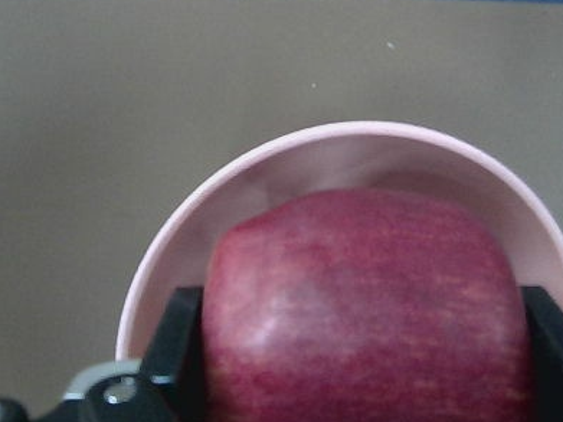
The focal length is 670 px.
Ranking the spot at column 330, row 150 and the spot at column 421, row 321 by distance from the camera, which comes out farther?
The spot at column 330, row 150 is more distant.

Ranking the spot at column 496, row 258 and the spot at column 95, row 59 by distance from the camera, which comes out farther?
The spot at column 95, row 59 is more distant.

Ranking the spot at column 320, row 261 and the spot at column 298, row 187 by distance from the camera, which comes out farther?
The spot at column 298, row 187 is more distant.

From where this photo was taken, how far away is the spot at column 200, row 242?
Its depth is about 178 mm.

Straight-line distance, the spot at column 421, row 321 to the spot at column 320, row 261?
Looks like 22 mm.

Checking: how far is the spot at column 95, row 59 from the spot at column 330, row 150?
That's roughly 77 mm.

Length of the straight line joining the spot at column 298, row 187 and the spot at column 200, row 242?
It's about 35 mm.

